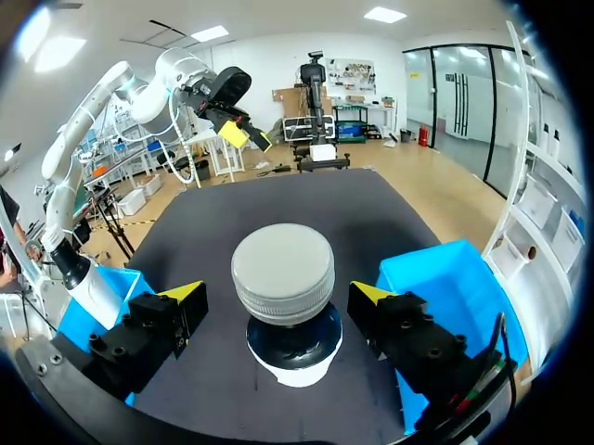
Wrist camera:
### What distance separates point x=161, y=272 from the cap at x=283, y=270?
Straight line: 366 millimeters.

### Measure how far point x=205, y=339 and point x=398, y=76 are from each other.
Roughly 5177 millimeters in a straight line.

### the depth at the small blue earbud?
I can't answer that: there isn't a small blue earbud in the photo.

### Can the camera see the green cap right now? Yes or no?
No

